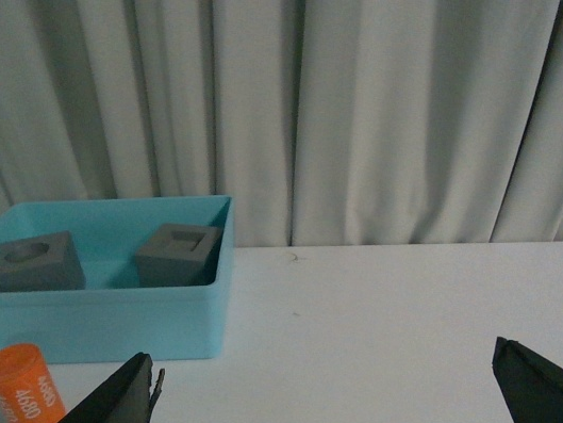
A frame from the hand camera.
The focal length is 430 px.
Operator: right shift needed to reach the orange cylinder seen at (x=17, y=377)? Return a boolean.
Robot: False
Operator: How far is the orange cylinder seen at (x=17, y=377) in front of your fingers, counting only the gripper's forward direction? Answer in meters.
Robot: 0.177
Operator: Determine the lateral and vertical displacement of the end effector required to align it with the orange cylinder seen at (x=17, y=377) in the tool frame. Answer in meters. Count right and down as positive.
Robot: (-0.220, 0.189)
